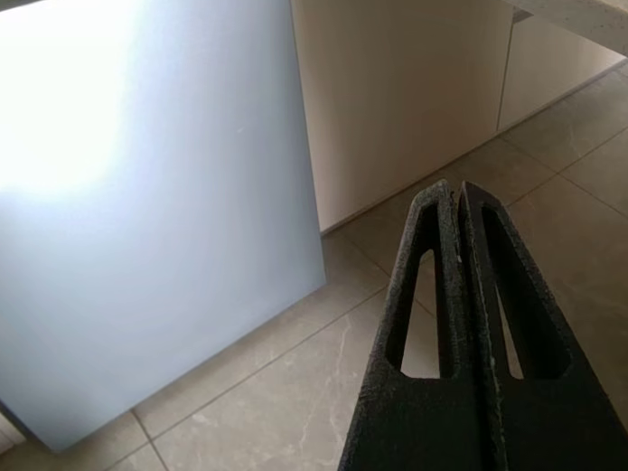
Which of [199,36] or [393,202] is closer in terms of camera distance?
[199,36]

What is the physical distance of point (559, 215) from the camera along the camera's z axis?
1.44 metres

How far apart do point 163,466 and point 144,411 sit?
122 mm

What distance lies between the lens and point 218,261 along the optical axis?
1089 millimetres

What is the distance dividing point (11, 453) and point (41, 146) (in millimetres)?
677

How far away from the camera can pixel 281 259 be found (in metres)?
1.19

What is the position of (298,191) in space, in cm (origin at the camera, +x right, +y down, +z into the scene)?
(-2.6, -8.3, 110.5)

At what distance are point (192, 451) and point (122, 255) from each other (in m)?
0.41

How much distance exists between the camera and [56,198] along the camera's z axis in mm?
840

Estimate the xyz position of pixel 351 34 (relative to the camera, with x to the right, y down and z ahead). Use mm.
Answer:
(68, -367, 1063)

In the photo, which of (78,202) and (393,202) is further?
(393,202)

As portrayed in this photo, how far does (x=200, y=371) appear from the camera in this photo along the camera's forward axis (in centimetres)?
124.3

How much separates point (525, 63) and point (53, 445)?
1332 millimetres

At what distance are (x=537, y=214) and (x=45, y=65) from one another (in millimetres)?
1149

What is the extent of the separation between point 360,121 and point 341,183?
0.482ft

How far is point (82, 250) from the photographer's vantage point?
2.990 feet

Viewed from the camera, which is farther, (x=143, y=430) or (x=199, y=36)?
(x=143, y=430)

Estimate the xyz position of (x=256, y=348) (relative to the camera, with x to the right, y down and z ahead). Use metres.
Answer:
(-0.116, 0.235, 1.263)

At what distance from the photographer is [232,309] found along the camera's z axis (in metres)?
1.19

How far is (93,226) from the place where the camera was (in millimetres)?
897

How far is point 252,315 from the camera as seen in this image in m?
1.24
